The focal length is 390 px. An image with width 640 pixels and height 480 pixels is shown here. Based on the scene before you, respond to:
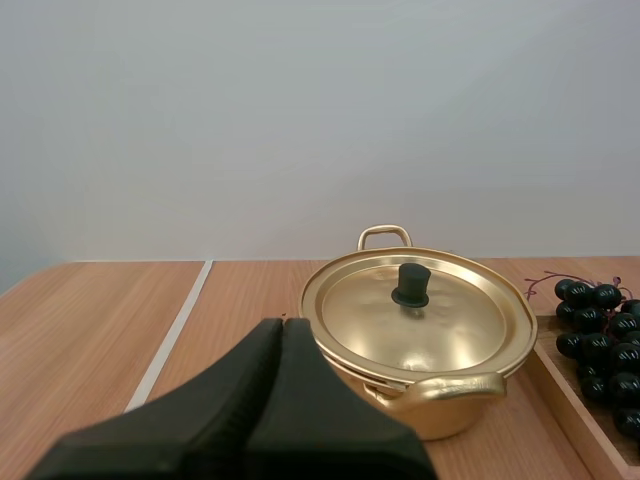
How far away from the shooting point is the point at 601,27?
38.5cm

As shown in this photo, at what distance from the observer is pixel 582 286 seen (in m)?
0.328

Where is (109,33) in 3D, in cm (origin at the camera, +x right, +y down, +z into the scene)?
(-21.6, -20.5, 38.3)

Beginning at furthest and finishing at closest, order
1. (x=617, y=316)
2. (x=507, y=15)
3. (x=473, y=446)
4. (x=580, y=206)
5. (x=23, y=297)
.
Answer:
1. (x=580, y=206)
2. (x=23, y=297)
3. (x=507, y=15)
4. (x=617, y=316)
5. (x=473, y=446)

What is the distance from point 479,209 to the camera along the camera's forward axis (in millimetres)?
473

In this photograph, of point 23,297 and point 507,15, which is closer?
point 507,15

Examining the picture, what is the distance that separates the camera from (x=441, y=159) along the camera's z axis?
0.446m

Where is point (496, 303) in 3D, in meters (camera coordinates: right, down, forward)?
(0.129, 0.049, 0.295)

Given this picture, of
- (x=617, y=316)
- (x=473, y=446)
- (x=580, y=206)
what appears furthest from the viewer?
(x=580, y=206)

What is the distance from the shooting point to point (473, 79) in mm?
406

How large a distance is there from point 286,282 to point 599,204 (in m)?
0.392

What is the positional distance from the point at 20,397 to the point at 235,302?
0.630 ft

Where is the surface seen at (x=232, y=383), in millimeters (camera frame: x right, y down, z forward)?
(-19, 29, 77)

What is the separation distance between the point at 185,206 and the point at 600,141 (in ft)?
1.601

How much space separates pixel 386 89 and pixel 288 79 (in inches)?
4.08

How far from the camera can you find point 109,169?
448 millimetres

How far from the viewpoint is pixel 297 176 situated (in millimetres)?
455

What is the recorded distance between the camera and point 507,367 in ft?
0.737

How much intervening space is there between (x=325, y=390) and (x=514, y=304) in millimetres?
252

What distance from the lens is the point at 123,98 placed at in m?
0.412

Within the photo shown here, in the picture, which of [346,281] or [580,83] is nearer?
[346,281]

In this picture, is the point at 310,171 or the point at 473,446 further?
the point at 310,171

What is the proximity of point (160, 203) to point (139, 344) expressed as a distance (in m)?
0.181
